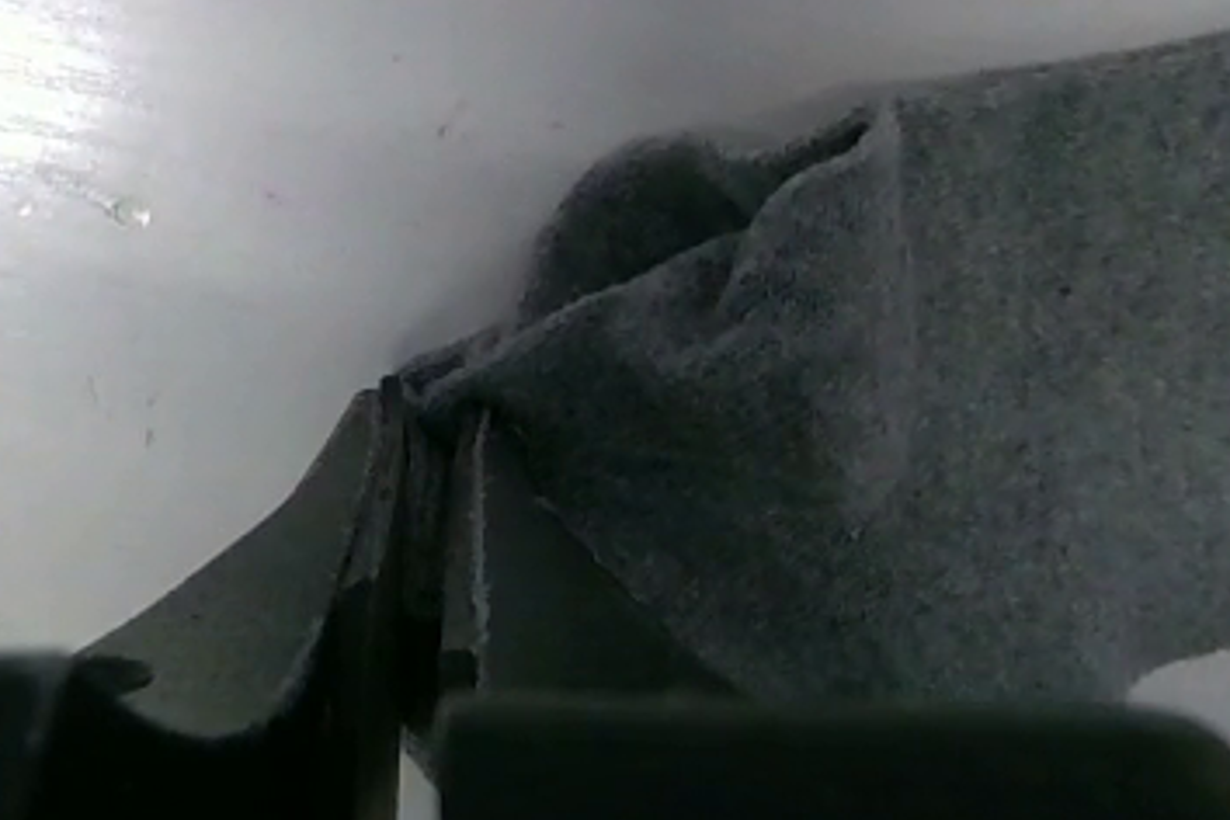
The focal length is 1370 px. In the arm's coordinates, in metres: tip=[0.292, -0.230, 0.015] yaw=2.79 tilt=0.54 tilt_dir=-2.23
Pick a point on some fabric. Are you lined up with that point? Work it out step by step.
Fabric: pixel (1054, 380)
Spot straight below the gripper: (436, 399)
Gap right in the picture ~ 0.074 m
Gap up in the picture ~ -0.001 m
Picture right, in the arm's axes = (cos(yaw), sin(yaw)) = (cos(2.79), sin(2.79)) = (-0.939, 0.344)
Picture up, in the arm's axes = (-sin(yaw), cos(yaw)) = (-0.344, -0.939)
Move = gap right * picture right + gap up * picture up = 0.074 * (-0.939, 0.344) + (-0.001) * (-0.344, -0.939) = (-0.069, 0.026) m
Goal = tip + move = (0.292, -0.230) + (-0.069, 0.026) = (0.223, -0.204) m
Length of the move = sqrt((-0.069)**2 + 0.026**2) = 0.074 m
Lined up (within 0.02 m)? 0.074 >= 0.02, so no
